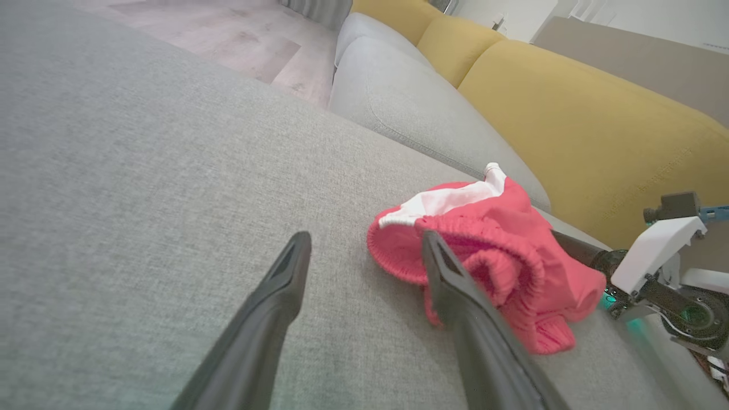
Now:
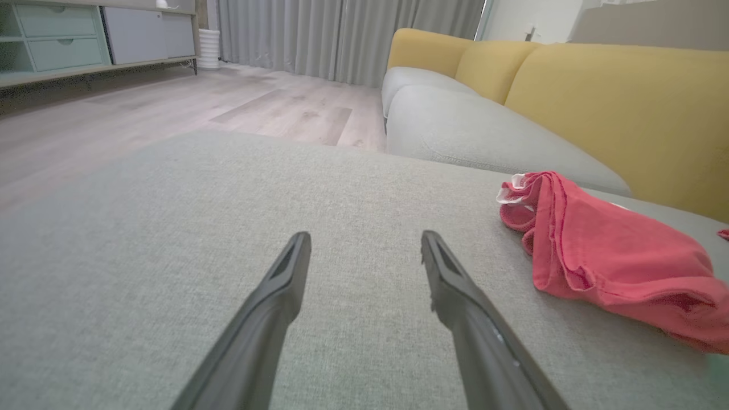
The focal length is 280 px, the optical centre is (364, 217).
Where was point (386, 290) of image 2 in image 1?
hidden
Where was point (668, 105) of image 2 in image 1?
[604, 133]
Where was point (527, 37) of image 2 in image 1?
[494, 27]
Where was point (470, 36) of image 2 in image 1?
[441, 7]
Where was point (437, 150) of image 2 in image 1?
[382, 119]
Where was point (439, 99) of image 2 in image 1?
[396, 62]
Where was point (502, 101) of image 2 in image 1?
[456, 84]
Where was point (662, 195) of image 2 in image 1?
[574, 216]
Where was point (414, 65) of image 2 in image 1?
[379, 18]
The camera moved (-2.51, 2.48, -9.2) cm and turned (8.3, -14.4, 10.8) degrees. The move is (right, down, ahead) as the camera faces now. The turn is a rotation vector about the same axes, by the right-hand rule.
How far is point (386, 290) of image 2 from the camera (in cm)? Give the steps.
Match in image 1: hidden, so can't triangulate
Estimated depth ~ 19.8 cm
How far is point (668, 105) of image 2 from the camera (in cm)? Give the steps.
Match in image 1: (604, 133)
Lens distortion: too large to triangulate
Estimated depth ~ 64.8 cm
